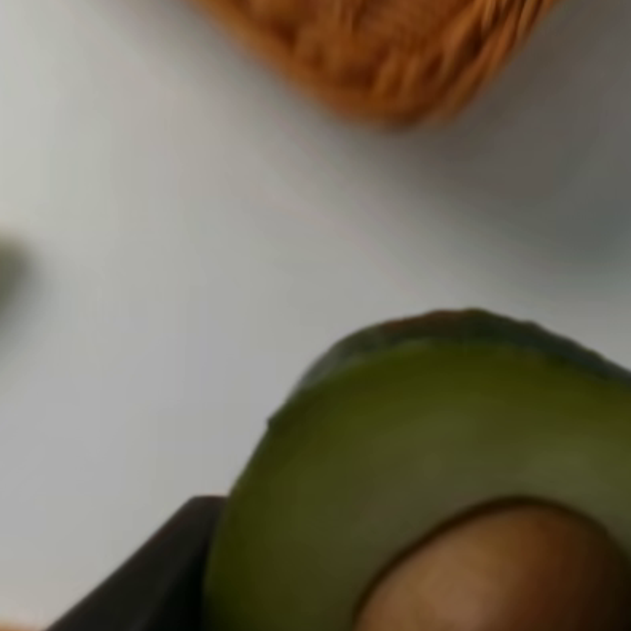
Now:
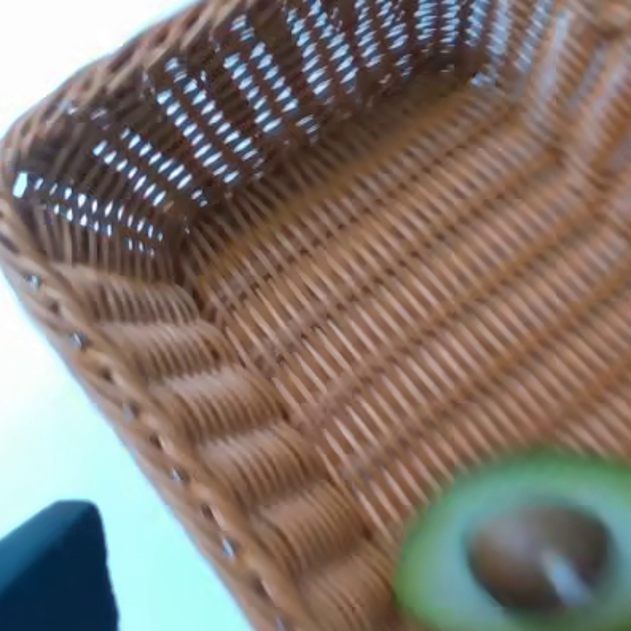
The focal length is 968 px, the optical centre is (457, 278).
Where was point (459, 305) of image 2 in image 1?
out of view
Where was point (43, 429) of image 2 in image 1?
out of view
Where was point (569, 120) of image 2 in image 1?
out of view
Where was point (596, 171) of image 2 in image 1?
out of view
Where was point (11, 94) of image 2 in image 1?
out of view
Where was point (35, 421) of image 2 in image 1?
out of view
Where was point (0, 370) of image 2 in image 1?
out of view
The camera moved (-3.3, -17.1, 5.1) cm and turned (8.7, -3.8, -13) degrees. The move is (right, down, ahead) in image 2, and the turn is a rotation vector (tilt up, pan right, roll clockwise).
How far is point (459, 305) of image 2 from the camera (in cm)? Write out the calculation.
In image 1: out of view, so can't triangulate
Depth ≈ 33.1 cm
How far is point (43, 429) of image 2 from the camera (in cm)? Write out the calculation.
In image 1: out of view, so can't triangulate
Depth ≈ 32.0 cm
